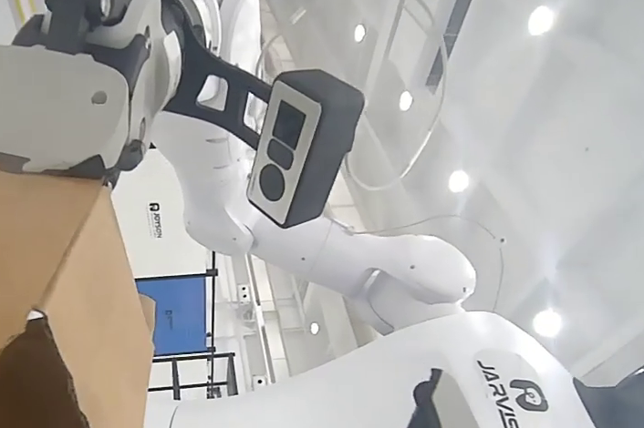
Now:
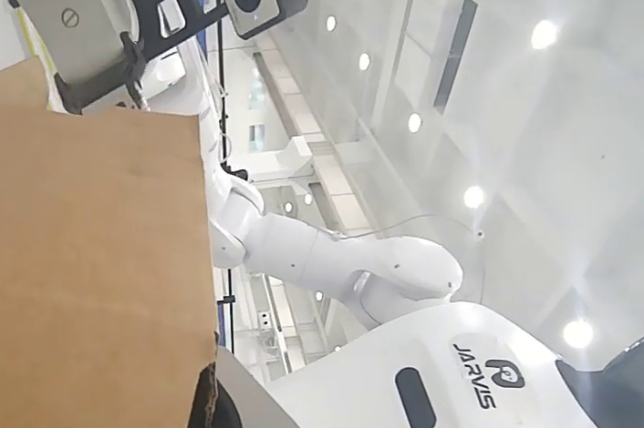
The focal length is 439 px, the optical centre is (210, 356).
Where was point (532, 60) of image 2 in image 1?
[527, 45]
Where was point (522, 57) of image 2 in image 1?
[517, 41]
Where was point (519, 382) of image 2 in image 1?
[542, 405]
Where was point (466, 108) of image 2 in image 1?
[458, 89]
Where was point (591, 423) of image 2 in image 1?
out of view
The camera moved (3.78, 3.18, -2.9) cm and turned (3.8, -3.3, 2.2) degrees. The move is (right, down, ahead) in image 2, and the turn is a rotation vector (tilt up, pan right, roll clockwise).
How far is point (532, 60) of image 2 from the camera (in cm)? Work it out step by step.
Same point in image 1: (527, 45)
Lens distortion: too large to triangulate
Depth ≈ 405.5 cm
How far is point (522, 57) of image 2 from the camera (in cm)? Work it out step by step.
Same point in image 1: (517, 41)
Lens distortion: too large to triangulate
Depth ≈ 413.3 cm
